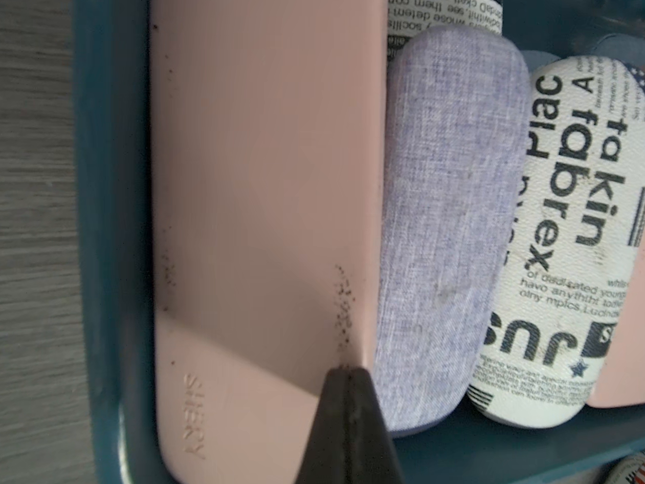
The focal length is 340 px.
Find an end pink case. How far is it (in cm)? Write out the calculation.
Location: (265, 168)
Endpoints: (152, 200), (382, 204)
Apparent size = √((382 − 152)² + (204 − 200)²) = 230 px
Physical size ≈ 6.4 cm
Distance from the camera = focal length × physical size / apparent size = 340 × 6.4 / 230 = 9.5 cm
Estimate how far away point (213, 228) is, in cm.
9.3
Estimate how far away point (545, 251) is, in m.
0.138
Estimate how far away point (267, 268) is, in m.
0.093
